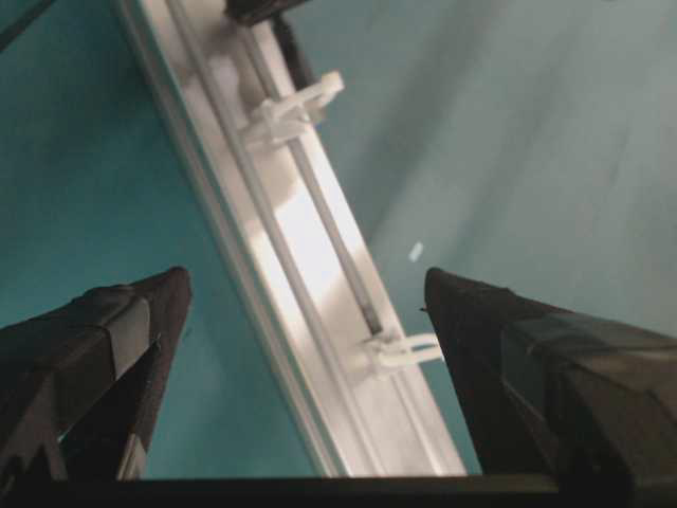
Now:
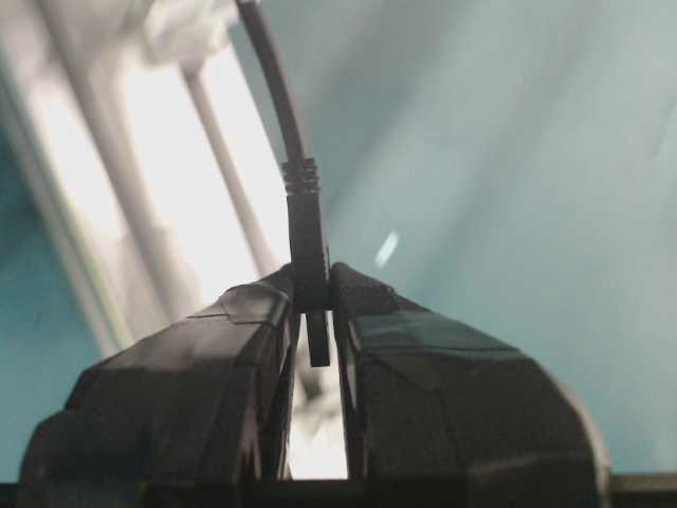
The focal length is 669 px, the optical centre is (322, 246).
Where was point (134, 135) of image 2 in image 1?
[265, 185]
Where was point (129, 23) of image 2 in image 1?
[258, 126]
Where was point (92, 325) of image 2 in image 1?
[243, 298]
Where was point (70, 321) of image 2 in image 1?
[230, 297]
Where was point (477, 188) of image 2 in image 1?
[476, 217]
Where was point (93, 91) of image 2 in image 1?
[243, 163]
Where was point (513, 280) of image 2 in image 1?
[509, 279]
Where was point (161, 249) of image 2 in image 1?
[283, 246]
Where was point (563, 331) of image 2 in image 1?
hidden
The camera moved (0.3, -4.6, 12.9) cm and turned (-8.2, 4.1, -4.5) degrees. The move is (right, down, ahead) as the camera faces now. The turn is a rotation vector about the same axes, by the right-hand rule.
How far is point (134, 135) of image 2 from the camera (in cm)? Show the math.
In image 1: (265, 185)
Lens distortion: small
With the camera's turn undone = (265, 185) rotated by (8.2, -4.1, 4.5) degrees = (223, 79)
Shift in x = 223 − 134 = 89 px
Pixels from centre = 223 − 322 = -99 px
Depth = (focal length × move right − pixels from centre × move ahead) ÷ shift = (669 × 0.3 − (-99) × 12.9) ÷ 89 = (200.7 − (-1277.1)) ÷ 89 = 1477.8 ÷ 89 = 16.6 cm
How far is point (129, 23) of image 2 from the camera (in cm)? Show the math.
In image 1: (258, 126)
Lens distortion: small
With the camera's turn undone = (258, 126) rotated by (8.2, -4.1, 4.5) degrees = (220, 15)
Shift in x = 220 − 129 = 91 px
Pixels from centre = 220 − 322 = -102 px
Depth = (focal length × move right − pixels from centre × move ahead) ÷ shift = (669 × 0.3 − (-102) × 12.9) ÷ 91 = (200.7 − (-1315.8)) ÷ 91 = 1516.5 ÷ 91 = 16.7 cm
